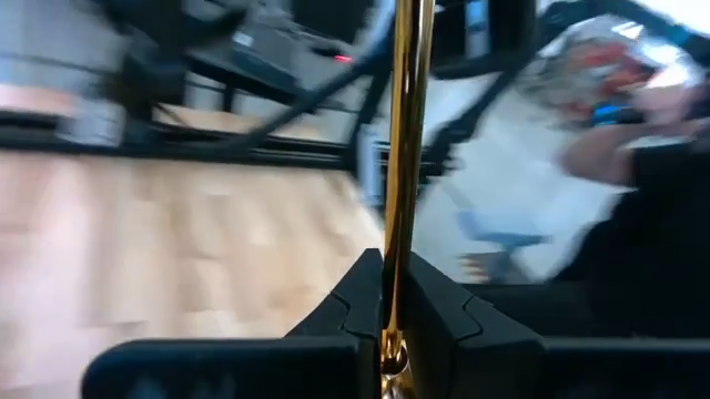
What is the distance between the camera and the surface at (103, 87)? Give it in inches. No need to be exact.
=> approximately 19 in
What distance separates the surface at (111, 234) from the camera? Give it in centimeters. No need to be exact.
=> approximately 41 cm
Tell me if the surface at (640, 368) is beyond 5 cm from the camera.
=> no
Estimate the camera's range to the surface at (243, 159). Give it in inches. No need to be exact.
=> approximately 24 in
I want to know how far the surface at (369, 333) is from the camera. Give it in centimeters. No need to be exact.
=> approximately 6 cm
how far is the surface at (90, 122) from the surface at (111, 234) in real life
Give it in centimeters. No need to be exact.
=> approximately 22 cm
